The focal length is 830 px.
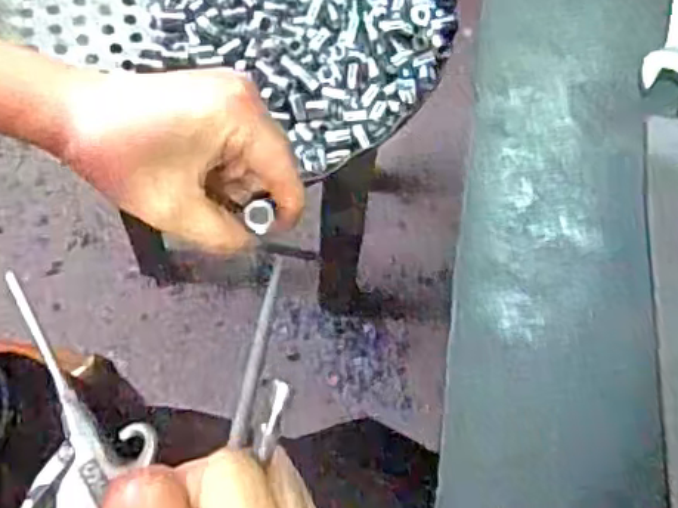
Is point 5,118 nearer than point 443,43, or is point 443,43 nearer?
point 5,118

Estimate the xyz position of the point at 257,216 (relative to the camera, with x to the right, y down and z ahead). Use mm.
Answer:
(-37, -18, 383)

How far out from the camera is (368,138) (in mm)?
610

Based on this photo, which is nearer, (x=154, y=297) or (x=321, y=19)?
(x=321, y=19)

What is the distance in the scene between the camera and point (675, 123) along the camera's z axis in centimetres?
40.4

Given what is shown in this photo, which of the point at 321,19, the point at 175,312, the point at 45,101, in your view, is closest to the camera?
the point at 45,101

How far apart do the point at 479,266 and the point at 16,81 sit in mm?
217

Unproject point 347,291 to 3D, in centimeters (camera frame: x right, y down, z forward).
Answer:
(1.0, 4.3, 98.3)

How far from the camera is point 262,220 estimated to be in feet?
1.258

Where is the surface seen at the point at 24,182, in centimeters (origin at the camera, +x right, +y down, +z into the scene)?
(-38.6, -8.9, 101.8)

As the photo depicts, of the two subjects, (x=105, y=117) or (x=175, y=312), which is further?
(x=175, y=312)

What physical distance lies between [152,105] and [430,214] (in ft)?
2.292

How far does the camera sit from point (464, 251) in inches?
15.18

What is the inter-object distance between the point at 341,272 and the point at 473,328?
0.632 meters

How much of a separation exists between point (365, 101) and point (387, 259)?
15.73 inches

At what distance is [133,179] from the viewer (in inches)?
13.80

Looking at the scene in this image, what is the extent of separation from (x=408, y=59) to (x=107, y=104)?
0.351 metres

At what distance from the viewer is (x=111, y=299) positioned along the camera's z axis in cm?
98.7

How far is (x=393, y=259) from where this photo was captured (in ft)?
3.288

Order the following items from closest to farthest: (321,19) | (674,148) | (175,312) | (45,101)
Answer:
1. (45,101)
2. (674,148)
3. (321,19)
4. (175,312)

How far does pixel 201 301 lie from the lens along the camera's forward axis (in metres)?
0.984

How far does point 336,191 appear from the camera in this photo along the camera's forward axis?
3.388 ft

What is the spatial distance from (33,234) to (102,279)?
10.4cm
